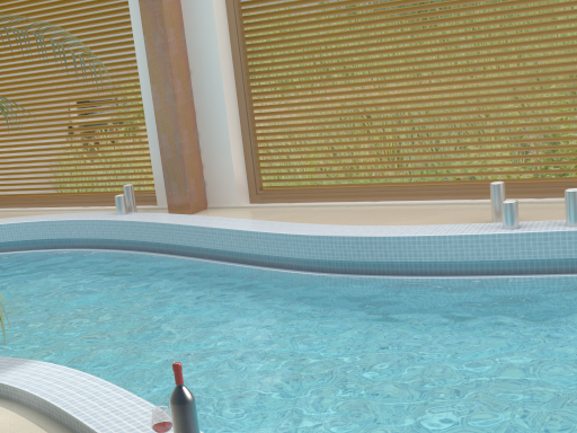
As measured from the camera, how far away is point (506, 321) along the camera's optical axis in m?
6.44

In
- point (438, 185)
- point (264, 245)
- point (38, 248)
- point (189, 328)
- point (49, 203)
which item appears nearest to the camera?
point (189, 328)

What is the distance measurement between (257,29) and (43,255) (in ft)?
10.6

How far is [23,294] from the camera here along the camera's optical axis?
868 centimetres

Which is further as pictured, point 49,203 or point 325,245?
point 49,203

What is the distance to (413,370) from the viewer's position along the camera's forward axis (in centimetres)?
573

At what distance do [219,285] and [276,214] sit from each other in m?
1.64

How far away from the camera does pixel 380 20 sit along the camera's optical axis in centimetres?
959

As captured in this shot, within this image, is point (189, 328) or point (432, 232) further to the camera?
point (432, 232)

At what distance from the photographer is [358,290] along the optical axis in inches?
298

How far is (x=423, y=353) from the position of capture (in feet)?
19.7

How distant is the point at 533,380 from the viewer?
539 centimetres

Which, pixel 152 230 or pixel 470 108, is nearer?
pixel 152 230

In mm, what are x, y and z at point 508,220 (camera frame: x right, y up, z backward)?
(1587, -36, -7485)

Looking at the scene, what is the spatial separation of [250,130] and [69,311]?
3204 mm

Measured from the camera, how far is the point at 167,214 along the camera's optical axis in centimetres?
993

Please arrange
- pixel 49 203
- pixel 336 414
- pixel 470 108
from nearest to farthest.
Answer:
1. pixel 336 414
2. pixel 49 203
3. pixel 470 108

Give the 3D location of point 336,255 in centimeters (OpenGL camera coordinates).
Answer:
(38, -31, -803)

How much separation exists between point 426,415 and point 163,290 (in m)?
3.65

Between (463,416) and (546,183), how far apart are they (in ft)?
14.1

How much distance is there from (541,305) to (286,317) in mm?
1695

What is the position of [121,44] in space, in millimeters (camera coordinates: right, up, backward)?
(-1878, 1926, -11221)

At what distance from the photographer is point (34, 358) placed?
674 centimetres
